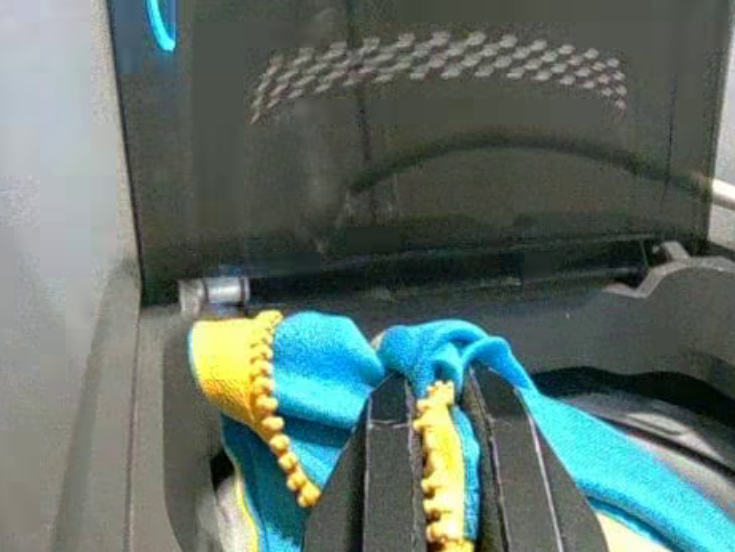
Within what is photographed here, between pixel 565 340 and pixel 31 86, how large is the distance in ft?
1.546

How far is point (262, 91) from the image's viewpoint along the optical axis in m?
0.412

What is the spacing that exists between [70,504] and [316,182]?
0.268m

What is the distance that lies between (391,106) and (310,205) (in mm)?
87

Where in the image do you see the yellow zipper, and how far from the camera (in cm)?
(437, 445), 8.2 cm

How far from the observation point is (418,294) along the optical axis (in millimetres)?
462

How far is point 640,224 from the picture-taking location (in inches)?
20.18

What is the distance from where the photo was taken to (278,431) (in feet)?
0.361

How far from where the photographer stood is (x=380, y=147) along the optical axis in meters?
0.451

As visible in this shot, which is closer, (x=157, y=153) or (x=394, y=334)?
(x=394, y=334)

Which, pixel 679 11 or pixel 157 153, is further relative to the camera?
pixel 679 11

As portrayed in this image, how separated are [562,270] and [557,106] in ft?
0.394

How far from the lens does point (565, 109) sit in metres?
0.475

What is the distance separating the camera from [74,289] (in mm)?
582

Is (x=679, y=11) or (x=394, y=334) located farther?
(x=679, y=11)

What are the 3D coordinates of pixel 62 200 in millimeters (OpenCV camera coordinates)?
(-265, -66, 555)

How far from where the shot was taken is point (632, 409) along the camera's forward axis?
519mm

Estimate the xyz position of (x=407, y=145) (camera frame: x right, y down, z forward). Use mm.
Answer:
(28, -91, 457)
